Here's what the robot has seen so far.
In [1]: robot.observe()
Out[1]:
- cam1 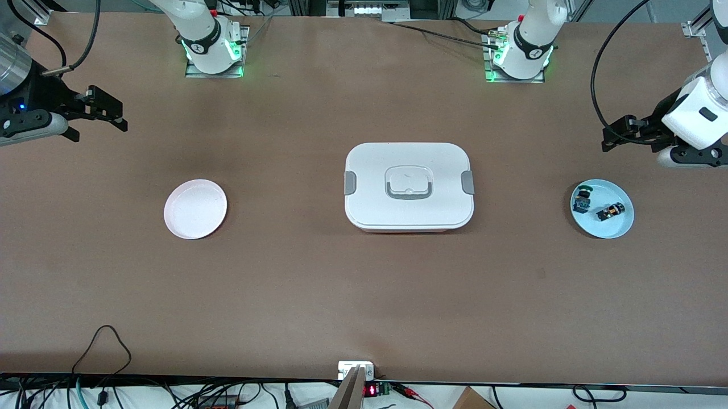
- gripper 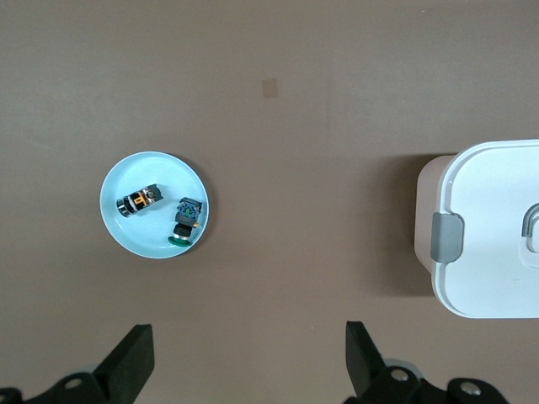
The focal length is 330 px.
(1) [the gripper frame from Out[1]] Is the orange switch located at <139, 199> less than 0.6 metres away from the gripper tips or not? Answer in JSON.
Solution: {"result": true}
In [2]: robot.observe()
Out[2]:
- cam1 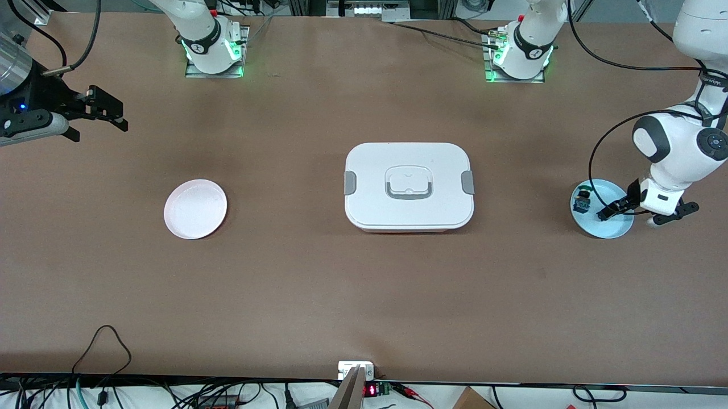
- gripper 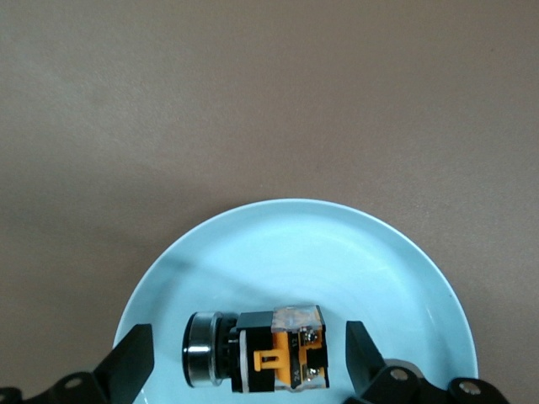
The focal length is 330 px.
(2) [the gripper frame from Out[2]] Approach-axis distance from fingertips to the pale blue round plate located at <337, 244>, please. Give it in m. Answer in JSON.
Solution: {"result_m": 0.019}
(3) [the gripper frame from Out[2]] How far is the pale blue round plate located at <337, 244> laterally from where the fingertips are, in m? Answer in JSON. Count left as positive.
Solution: {"left_m": -0.046}
